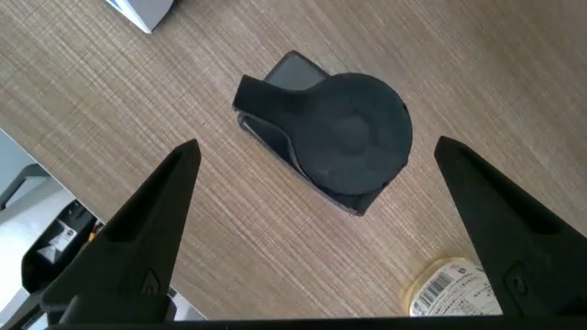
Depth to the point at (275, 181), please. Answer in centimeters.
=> Roughly 21.6 cm.
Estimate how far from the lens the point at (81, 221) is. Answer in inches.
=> The camera is 28.0 in from the point at (81, 221).
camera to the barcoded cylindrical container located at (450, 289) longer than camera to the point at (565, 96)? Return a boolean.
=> false
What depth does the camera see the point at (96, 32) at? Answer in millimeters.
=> The point at (96, 32) sits about 202 mm away.
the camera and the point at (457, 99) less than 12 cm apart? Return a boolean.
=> false
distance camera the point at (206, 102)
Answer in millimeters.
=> The point at (206, 102) sits about 210 mm away.
